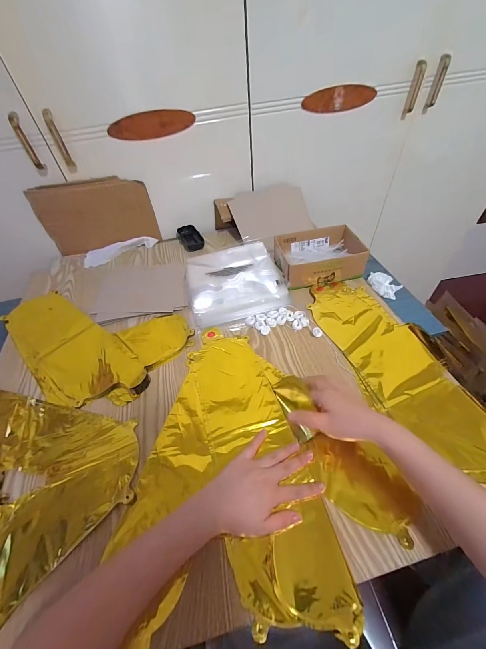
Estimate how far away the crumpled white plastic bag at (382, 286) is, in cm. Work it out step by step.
Opposite edges: (367, 279), (395, 298)
True size ≈ 7.8 cm
Size in pixels = √((395 - 367)² + (298 - 279)²) = 34 px
Focal length ≈ 270 px
Distance from the camera = focal length × true size / size in pixels = 270 × 7.8 / 34 = 61.9 cm
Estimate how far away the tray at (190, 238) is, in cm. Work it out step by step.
Opposite edges: (182, 226), (199, 250)
True size ≈ 8.3 cm
Size in pixels = √((199 - 182)² + (250 - 226)²) = 29 px
Distance from the camera = focal length × true size / size in pixels = 270 × 8.3 / 29 = 77.3 cm
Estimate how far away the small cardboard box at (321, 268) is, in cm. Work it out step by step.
Opposite edges: (276, 265), (368, 249)
True size ≈ 22.1 cm
Size in pixels = √((368 - 276)² + (265 - 249)²) = 93 px
Distance from the camera = focal length × true size / size in pixels = 270 × 22.1 / 93 = 64.2 cm
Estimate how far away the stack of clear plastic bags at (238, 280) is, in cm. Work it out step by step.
Opposite edges: (189, 298), (281, 274)
True size ≈ 22.4 cm
Size in pixels = √((281 - 189)² + (298 - 274)²) = 95 px
Distance from the camera = focal length × true size / size in pixels = 270 × 22.4 / 95 = 63.7 cm
